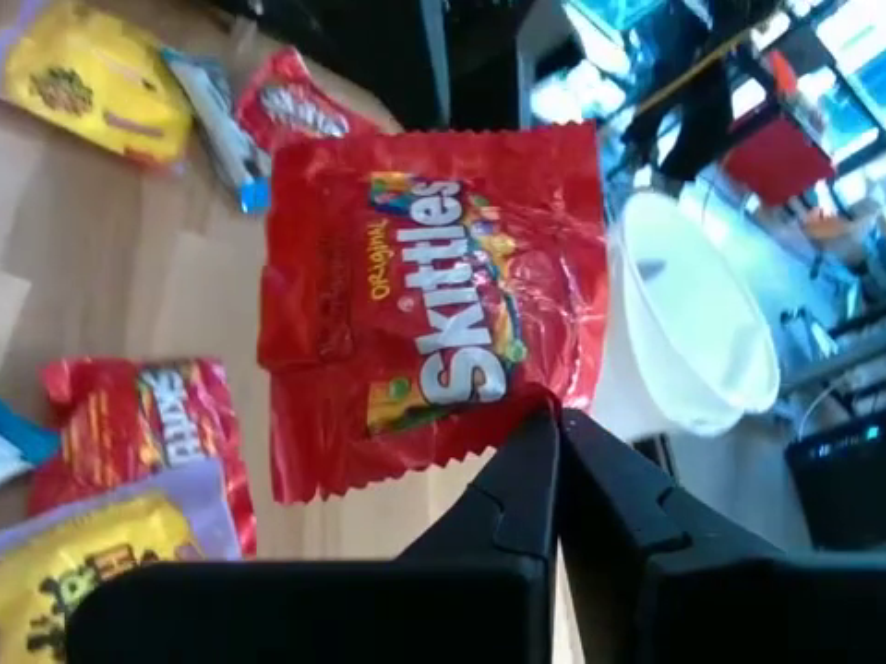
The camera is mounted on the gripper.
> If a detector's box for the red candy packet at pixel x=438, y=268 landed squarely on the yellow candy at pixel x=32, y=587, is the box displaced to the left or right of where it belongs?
Left.
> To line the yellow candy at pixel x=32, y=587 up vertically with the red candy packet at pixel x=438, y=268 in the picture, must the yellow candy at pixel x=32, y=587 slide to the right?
Yes.
